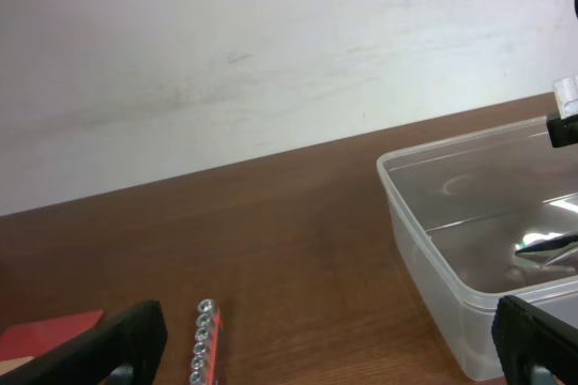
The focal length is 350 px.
Q1. Current distance from fingertips to the container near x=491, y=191?
A1. Approximately 31.5 cm.

Q2. Should the end effector go left or right so it's aligned with the pliers?
A2. That's right.

Q3. Would the gripper still be short of the pliers after advancing 10 cm in the direction it points? Reply YES or NO.
A3. YES.

